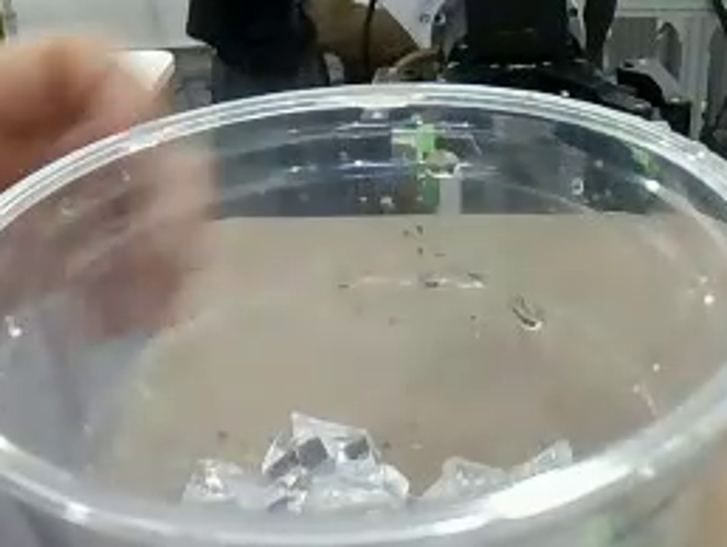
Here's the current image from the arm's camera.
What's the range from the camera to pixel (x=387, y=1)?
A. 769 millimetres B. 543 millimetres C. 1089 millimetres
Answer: B
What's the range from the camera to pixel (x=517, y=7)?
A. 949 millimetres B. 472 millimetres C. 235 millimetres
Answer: B
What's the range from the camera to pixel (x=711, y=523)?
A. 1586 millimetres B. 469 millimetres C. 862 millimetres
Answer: B
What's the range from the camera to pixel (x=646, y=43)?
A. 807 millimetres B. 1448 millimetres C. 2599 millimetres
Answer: C
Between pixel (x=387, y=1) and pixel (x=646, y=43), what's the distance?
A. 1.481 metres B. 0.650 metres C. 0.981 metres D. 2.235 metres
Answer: D
